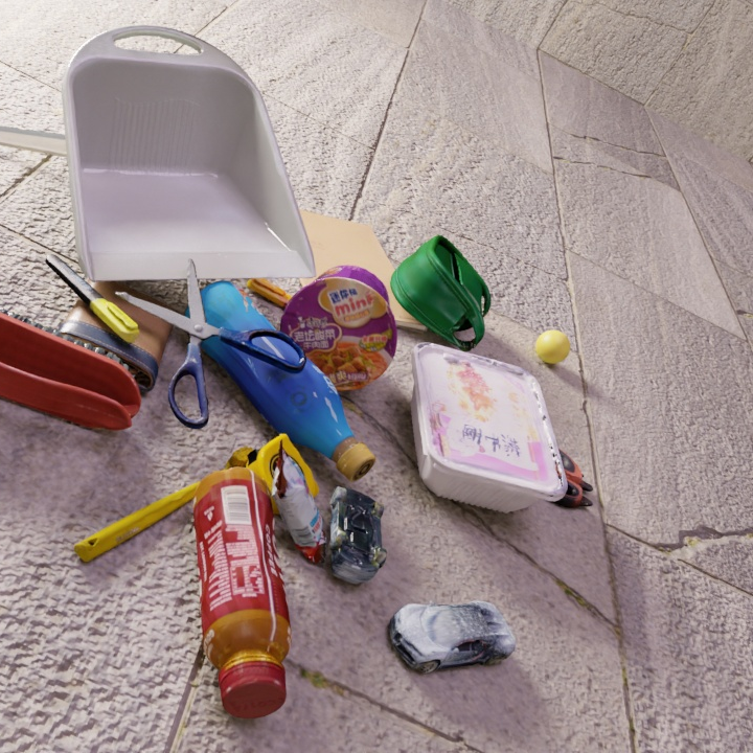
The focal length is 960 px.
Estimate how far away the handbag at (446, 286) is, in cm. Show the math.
Opposite edges: (402, 261), (481, 340)
Physical size parallel to the image plane ~ 12.8 cm
Size in the image = sqrt((481 - 402)**2 + (340 - 261)**2) = 112 px
Distance from the camera = focal length * physical size / size in the image = 960 * 12.8 / 112 = 109.7 cm
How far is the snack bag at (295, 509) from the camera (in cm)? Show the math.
Opposite edges: (276, 457), (320, 561)
Physical size parallel to the image plane ~ 8.4 cm
Size in the image = sqrt((320 - 276)**2 + (561 - 457)**2) = 113 px
Distance from the camera = focal length * physical size / size in the image = 960 * 8.4 / 113 = 71.4 cm
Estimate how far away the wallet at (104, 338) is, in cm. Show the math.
Opposite edges: (67, 314), (157, 378)
Physical size parallel to the image plane ~ 9.5 cm
Size in the image = sqrt((157 - 67)**2 + (378 - 314)**2) = 110 px
Distance from the camera = focal length * physical size / size in the image = 960 * 9.5 / 110 = 82.9 cm
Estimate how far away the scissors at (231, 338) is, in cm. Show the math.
Opposite edges: (128, 293), (193, 429)
Physical size parallel to the image plane ~ 12.5 cm
Size in the image = sqrt((193 - 128)**2 + (429 - 293)**2) = 151 px
Distance from the camera = focal length * physical size / size in the image = 960 * 12.5 / 151 = 79.5 cm
